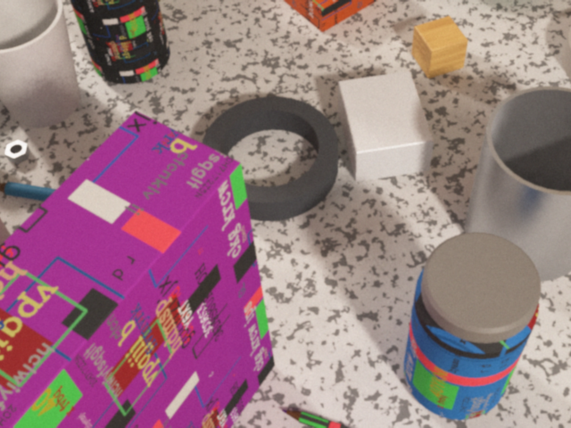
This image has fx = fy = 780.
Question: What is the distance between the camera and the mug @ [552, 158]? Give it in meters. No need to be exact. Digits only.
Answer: 0.56

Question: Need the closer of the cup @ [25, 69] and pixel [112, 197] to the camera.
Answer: pixel [112, 197]

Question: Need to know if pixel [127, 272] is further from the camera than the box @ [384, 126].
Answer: No.

